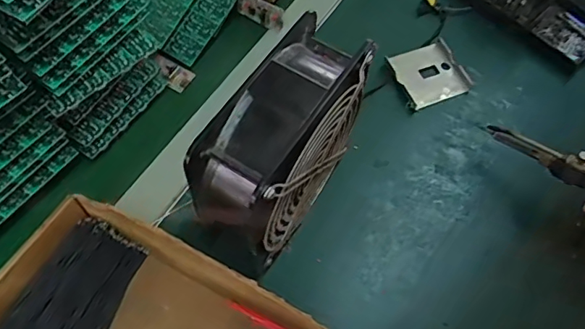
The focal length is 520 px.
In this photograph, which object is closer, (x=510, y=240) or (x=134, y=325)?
(x=134, y=325)

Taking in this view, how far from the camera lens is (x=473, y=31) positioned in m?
0.569

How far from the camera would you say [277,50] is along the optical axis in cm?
35.7

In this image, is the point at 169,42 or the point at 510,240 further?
the point at 169,42

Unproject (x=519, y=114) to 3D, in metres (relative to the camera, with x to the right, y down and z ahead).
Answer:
(0.233, -0.052, 0.531)

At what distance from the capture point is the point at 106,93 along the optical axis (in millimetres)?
476

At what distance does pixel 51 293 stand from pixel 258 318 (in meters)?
0.155

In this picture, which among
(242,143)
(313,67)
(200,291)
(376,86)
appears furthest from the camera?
(376,86)

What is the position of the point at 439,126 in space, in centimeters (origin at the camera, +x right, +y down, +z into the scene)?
(14.2, -3.7, 50.3)

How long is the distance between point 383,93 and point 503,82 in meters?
0.133

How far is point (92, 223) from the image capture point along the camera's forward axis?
1.356 ft

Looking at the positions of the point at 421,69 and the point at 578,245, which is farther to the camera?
the point at 421,69

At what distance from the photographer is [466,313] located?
17.34 inches

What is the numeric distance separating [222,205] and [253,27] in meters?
0.277

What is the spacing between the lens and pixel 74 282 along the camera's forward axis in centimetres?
39.0

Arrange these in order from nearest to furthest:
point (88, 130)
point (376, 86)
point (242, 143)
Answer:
point (242, 143) < point (88, 130) < point (376, 86)

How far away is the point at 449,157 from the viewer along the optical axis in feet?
1.605

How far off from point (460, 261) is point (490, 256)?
0.026m

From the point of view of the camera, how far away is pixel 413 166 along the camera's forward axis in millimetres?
481

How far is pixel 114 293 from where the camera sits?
401mm

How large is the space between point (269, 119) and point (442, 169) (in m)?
0.222

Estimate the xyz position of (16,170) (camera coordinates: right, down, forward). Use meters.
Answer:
(-0.221, 0.005, 0.415)

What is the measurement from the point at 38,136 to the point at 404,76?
34.1 cm
